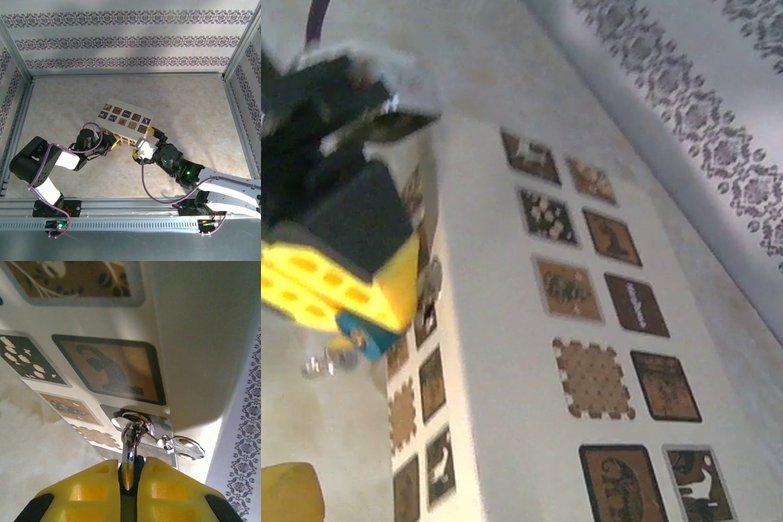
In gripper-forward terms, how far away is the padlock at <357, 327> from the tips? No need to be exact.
Along where the gripper points, the separation between its tips and the padlock at <357, 327> is 12 centimetres.
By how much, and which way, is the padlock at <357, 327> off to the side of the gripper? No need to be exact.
Measured left/right from the fingertips, the padlock at <357, 327> sits 9 centimetres left.
